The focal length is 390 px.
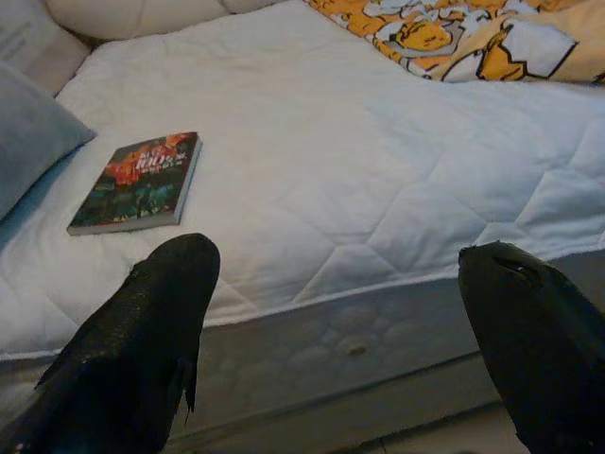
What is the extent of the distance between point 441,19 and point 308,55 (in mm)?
309

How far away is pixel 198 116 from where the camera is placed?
0.711 meters

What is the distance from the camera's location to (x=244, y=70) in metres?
0.859

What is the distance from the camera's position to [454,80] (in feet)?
2.169

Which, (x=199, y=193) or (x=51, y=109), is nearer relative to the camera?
(x=199, y=193)

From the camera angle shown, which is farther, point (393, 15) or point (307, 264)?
point (393, 15)

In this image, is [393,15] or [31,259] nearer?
[31,259]

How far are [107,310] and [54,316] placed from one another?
0.457 meters

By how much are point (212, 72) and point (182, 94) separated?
109mm

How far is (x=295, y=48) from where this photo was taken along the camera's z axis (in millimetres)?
912

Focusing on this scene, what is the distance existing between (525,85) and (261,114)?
1.415ft

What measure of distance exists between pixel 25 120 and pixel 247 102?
351mm

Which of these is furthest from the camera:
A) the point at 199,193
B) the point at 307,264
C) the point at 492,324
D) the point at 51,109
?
the point at 51,109

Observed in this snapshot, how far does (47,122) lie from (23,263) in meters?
0.263

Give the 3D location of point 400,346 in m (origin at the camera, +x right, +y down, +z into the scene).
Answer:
(0.140, 0.174, 0.560)

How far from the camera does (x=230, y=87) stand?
800 mm

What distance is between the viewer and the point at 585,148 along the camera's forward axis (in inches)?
19.95

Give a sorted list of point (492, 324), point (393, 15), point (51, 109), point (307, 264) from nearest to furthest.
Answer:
point (492, 324) → point (307, 264) → point (51, 109) → point (393, 15)

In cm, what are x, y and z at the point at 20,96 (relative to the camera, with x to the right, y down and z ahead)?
(-42.4, -19.5, 57.6)

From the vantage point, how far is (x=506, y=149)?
20.24 inches

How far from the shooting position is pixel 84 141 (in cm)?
69.3

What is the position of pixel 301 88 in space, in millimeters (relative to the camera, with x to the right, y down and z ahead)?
(-6, -265, 739)

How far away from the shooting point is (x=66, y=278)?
0.452m
